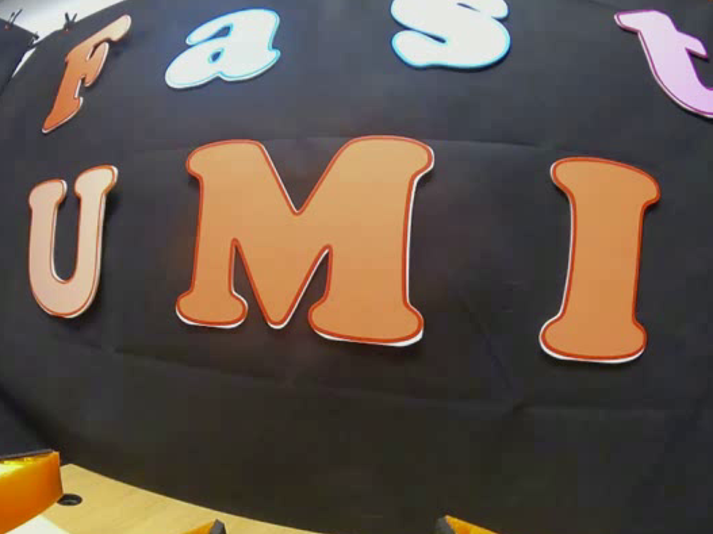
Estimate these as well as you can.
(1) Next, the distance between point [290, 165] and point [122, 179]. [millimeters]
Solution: Approximately 301mm.
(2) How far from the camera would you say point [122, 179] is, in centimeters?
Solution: Approximately 63.4cm.
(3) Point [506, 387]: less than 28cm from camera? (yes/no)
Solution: No.
